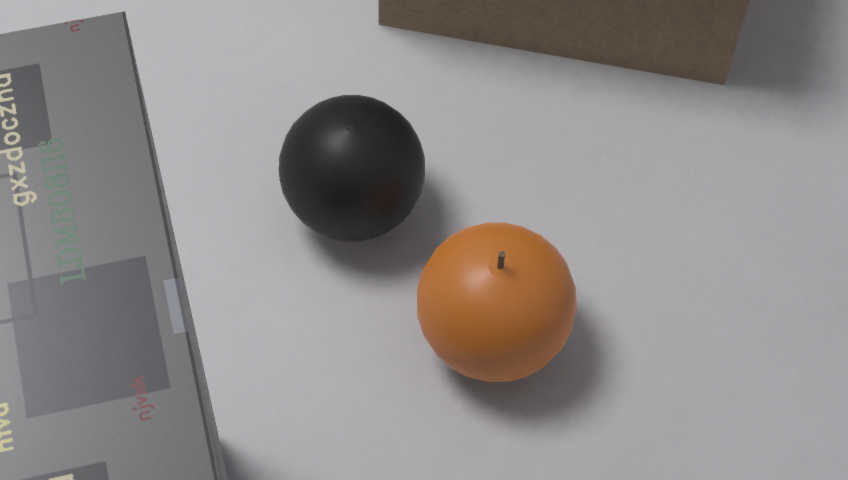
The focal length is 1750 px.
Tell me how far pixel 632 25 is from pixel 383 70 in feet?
0.36

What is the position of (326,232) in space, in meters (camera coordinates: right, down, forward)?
(-0.039, -0.003, 0.703)

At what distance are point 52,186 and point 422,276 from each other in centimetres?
27.8

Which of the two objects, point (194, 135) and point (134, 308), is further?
point (194, 135)

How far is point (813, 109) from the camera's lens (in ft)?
2.52

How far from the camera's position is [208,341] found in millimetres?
708

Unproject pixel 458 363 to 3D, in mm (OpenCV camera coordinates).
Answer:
(13, 47, 672)

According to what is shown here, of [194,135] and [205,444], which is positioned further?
[194,135]

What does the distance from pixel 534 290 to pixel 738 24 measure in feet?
0.52

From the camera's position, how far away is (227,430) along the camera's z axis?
68.9cm

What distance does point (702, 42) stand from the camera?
0.75 metres

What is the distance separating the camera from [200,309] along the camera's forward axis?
2.345 feet

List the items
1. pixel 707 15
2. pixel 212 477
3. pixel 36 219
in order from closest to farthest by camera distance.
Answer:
pixel 212 477 → pixel 36 219 → pixel 707 15

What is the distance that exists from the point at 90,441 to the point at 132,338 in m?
0.03

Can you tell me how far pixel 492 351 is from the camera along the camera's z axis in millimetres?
661

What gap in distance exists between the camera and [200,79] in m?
0.77

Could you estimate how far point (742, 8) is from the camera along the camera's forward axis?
72.3 centimetres
